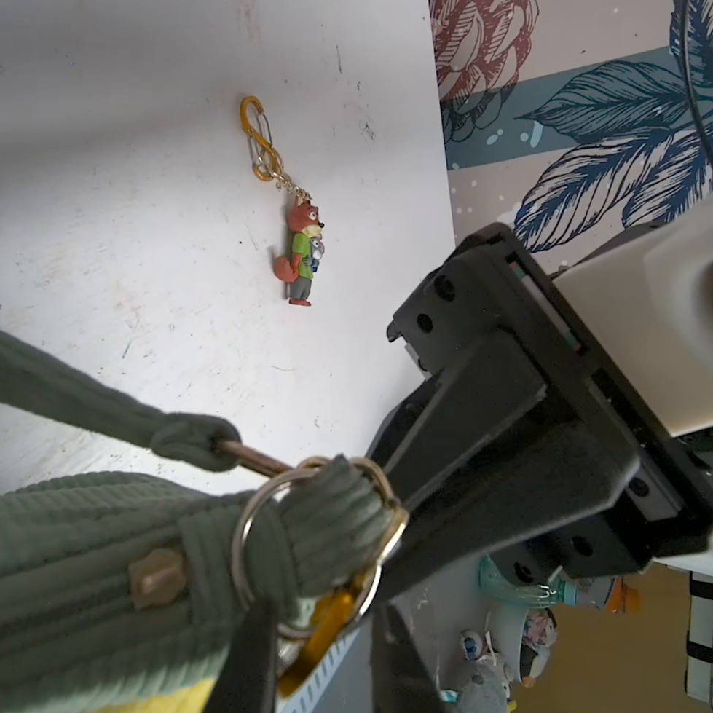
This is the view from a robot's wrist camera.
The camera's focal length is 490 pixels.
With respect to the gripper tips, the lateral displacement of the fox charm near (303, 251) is 20 mm left.
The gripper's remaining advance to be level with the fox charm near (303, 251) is 299 mm.
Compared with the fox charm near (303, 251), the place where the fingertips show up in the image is lower.
